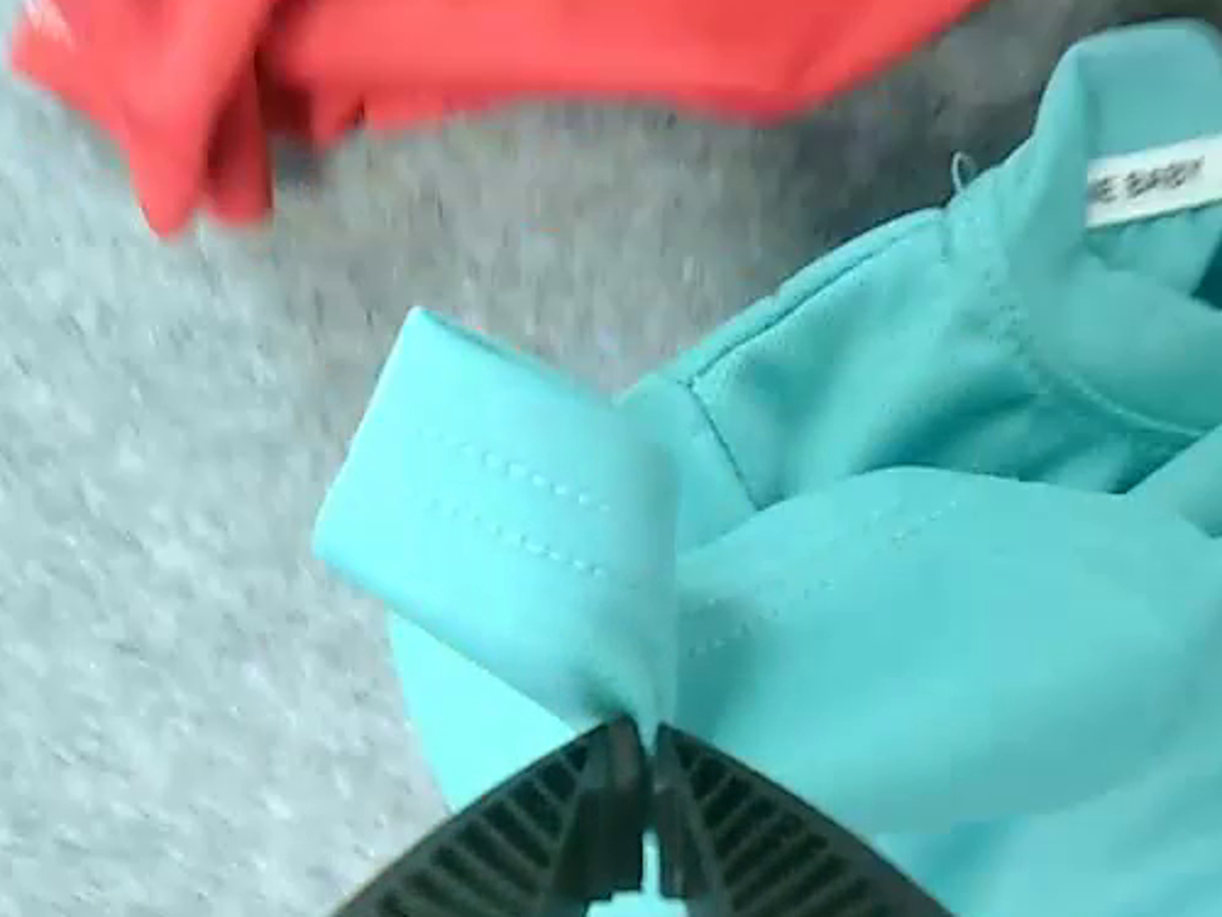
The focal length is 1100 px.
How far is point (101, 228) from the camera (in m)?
0.246
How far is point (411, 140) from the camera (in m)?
0.232
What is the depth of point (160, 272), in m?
0.246
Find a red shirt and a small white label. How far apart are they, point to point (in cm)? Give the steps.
Red shirt: pixel (543, 37), depth ≈ 19.0 cm
Small white label: pixel (1184, 179), depth ≈ 18.1 cm
Gap in the image plane ≈ 11.0 cm
Depth gap = 19.0 - 18.1 = 0.9 cm
Total distance = √(gap in the image plane² + depth gap²) = √(11.0² + 0.9²) = 11.0 cm
